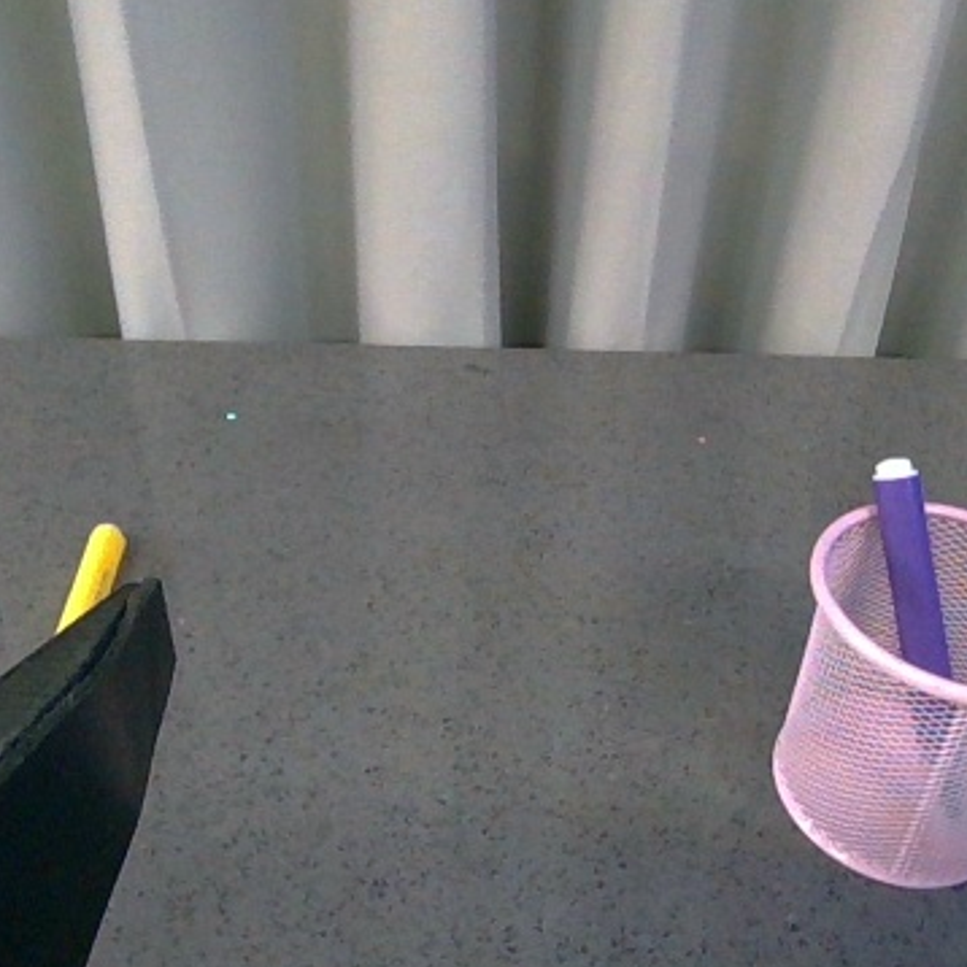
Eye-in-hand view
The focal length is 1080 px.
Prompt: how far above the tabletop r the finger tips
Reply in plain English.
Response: The tool tip's height over the tabletop is 248mm.

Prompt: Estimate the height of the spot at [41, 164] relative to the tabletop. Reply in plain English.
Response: The spot at [41, 164] is 101mm above the tabletop.

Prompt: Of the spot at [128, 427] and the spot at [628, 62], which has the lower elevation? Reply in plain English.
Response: The one that's lower is the spot at [128, 427].

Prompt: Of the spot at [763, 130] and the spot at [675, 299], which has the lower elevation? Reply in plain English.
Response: Of the spot at [763, 130] and the spot at [675, 299], the spot at [675, 299] is lower.

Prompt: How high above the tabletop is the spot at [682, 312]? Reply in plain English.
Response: The spot at [682, 312] is 22mm above the tabletop.

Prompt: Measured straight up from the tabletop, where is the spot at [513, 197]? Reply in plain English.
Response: The spot at [513, 197] is 89mm above the tabletop.

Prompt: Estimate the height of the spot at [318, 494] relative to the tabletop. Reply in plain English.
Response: Measured up from the tabletop, the spot at [318, 494] is at 0mm.

